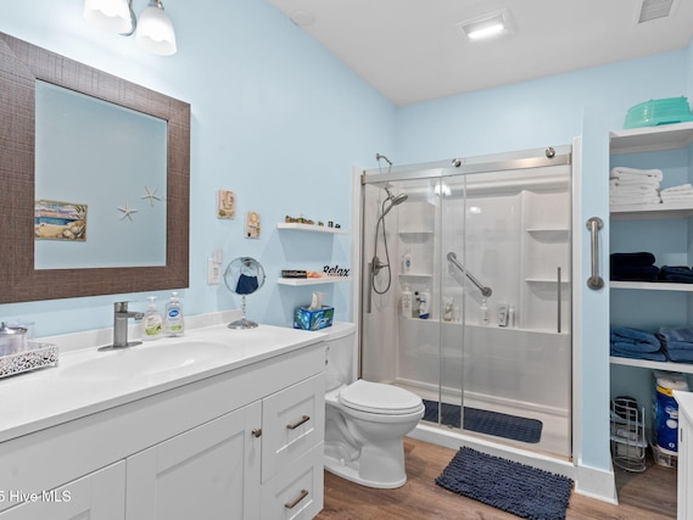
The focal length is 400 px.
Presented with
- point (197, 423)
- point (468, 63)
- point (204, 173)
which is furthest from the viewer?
point (468, 63)

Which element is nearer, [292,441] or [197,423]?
[197,423]

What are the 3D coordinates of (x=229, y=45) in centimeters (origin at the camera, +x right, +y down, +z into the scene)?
(-56, -103, 194)

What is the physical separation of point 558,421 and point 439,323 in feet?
3.08

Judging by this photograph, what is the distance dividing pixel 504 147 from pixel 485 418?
2.01 meters

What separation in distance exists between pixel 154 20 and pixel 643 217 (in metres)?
2.84

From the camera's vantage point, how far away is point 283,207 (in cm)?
228

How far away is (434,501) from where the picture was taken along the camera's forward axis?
1980 mm

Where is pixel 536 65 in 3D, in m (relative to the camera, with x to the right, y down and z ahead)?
(1.33, -1.36, 2.80)

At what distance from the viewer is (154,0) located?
1495 millimetres

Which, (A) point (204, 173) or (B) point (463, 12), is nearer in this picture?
(A) point (204, 173)

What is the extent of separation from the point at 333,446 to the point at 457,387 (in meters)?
0.98

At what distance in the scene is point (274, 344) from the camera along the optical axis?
1523 mm

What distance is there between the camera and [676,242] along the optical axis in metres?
2.52

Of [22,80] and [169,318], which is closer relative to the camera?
[22,80]

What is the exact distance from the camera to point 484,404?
281cm

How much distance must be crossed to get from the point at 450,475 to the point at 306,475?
0.93m

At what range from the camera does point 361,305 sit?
3032 millimetres

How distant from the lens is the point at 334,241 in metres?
2.75

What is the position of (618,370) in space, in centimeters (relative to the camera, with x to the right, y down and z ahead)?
(181, 74, 268)

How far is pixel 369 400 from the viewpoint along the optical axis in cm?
212

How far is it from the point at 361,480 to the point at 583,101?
2.89m

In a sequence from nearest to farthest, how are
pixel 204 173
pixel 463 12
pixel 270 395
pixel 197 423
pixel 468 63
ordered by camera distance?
pixel 197 423 < pixel 270 395 < pixel 204 173 < pixel 463 12 < pixel 468 63
